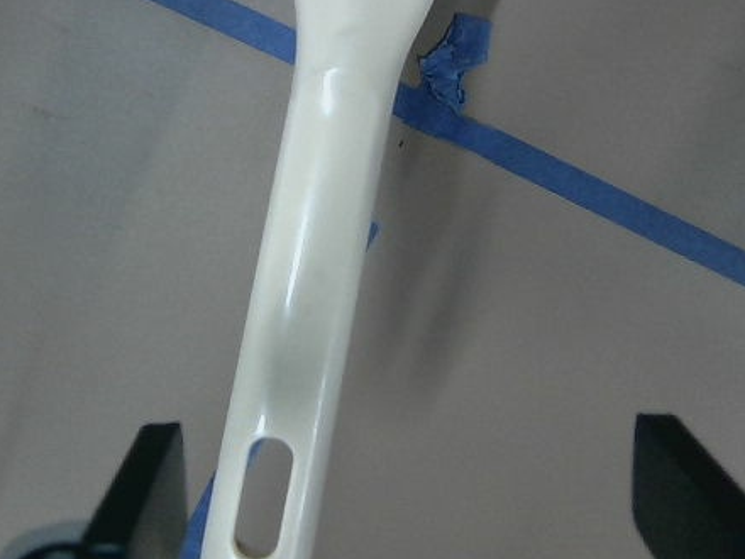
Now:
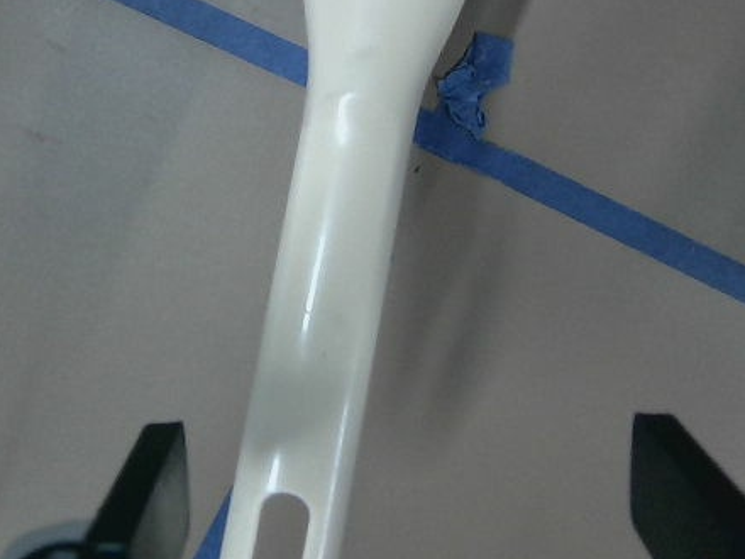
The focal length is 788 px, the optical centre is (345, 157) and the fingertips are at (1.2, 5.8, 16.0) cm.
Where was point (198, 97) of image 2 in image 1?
[194, 75]
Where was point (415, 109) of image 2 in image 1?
[395, 85]
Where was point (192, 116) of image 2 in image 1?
[188, 93]
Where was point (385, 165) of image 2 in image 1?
[366, 138]
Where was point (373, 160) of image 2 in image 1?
[355, 132]
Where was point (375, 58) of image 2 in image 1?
[358, 36]
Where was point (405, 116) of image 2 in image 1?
[385, 90]
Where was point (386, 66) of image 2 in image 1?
[369, 44]
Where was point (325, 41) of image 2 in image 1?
[313, 21]
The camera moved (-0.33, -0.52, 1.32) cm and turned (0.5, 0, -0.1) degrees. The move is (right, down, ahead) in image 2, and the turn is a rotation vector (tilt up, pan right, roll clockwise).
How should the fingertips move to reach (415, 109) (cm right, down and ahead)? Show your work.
Match in image 1: (395, 85)
Lens distortion: small
Without the rotation = (395, 85) rotated by (-0.5, 0, 0.1) degrees = (395, 92)
Parallax in x = 395 - 415 = -20 px
Pixels from centre = 395 - 345 = 50 px
Depth = (focal length * move right - pixels from centre * move ahead) / parallax = (788 * (-0.33) - 50 * 1.32) / (-20) = (-260.04 - 66) / (-20) = -326.04 / (-20) = 16.3 cm
Right of the camera = (x - centre x) * depth / focal length = (415 - 345) * 16.3 / 788 = 1.4 cm
Down from the camera = (y - centre y) * depth / focal length = (109 - 157) * 16.3 / 788 = -1.0 cm
From the fingertips = (right, down, depth) - fingertips = (1.4, -1.0, 16.3) - (1.2, 5.8, 16.0) = (0.2, -6.8, 0.3) cm
Between the fingers? no
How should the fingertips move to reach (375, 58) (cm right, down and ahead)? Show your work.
Match in image 1: (358, 36)
Lens distortion: small
Without the rotation = (358, 36) rotated by (-0.5, 0, 0.1) degrees = (358, 43)
Parallax in x = 358 - 375 = -17 px
Pixels from centre = 358 - 345 = 13 px
Depth = (focal length * move right - pixels from centre * move ahead) / parallax = (788 * (-0.33) - 13 * 1.32) / (-17) = (-260.04 - 17.16) / (-17) = -277.2 / (-17) = 16.3 cm
Right of the camera = (x - centre x) * depth / focal length = (375 - 345) * 16.3 / 788 = 0.6 cm
Down from the camera = (y - centre y) * depth / focal length = (58 - 157) * 16.3 / 788 = -2.0 cm
From the fingertips = (right, down, depth) - fingertips = (0.6, -2.0, 16.3) - (1.2, 5.8, 16.0) = (-0.6, -7.8, 0.3) cm
Between the fingers? no
